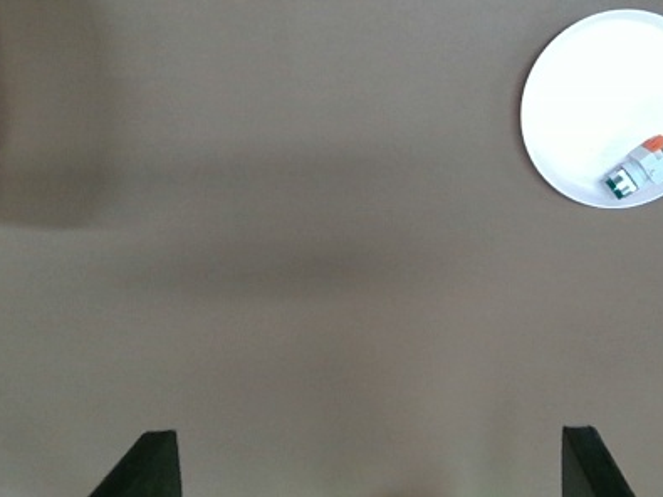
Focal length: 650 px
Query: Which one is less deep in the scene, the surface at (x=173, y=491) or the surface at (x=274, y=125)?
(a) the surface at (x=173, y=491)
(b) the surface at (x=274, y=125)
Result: (a) the surface at (x=173, y=491)
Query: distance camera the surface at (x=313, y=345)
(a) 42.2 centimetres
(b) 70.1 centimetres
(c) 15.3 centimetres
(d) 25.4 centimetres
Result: (b) 70.1 centimetres
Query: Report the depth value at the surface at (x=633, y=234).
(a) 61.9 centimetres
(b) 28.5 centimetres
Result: (a) 61.9 centimetres
